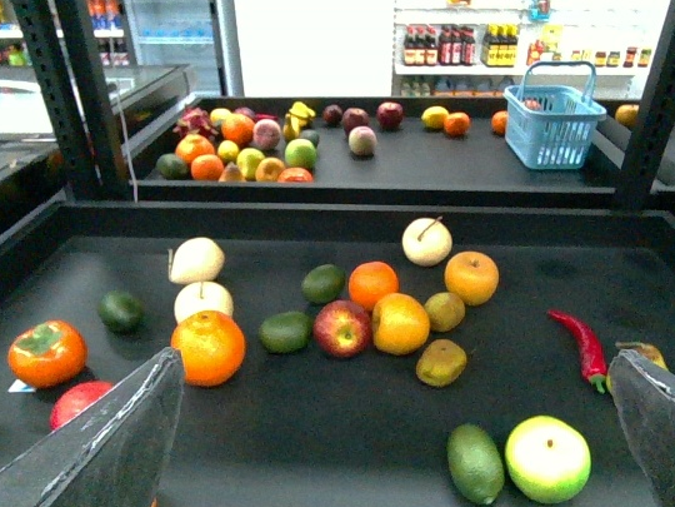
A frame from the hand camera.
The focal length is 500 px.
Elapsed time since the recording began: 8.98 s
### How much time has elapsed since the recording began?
8.98 s

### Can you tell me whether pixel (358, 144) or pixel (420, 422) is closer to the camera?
Pixel (420, 422).

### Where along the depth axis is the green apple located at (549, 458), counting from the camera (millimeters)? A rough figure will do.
496 mm.

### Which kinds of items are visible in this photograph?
Assorted fruit, a chilli pepper, a basket, bottles and shelves

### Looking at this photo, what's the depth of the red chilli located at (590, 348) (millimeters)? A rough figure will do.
680 mm.

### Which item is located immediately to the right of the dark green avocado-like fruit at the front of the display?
A green apple

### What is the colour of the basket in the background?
Light blue

